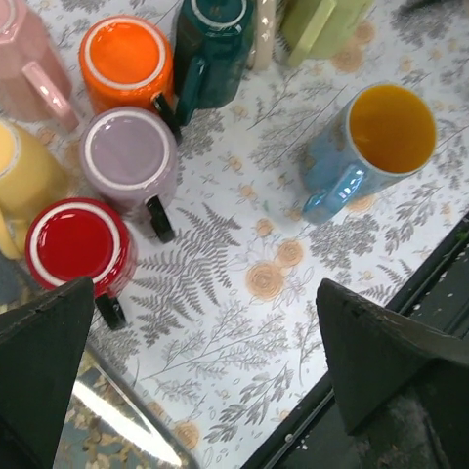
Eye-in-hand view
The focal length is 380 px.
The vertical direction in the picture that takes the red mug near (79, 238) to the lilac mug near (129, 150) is up.
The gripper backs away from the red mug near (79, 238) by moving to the right.
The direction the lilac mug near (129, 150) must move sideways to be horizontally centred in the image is right.
